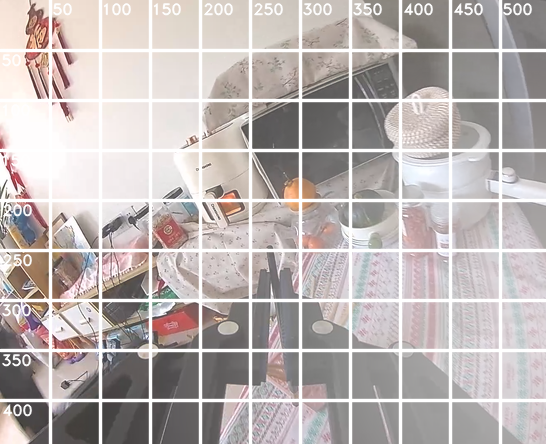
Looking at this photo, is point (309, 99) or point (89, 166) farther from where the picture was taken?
point (89, 166)
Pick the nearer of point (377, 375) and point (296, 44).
point (377, 375)
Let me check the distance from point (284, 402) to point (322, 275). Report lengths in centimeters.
31.1 centimetres
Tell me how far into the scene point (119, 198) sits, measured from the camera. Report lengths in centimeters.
108.3 centimetres
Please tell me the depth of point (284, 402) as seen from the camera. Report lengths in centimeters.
36.3 centimetres
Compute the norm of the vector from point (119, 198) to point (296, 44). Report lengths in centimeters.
103.0 centimetres
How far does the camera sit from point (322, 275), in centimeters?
59.4 centimetres
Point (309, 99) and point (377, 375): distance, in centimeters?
65.5 centimetres
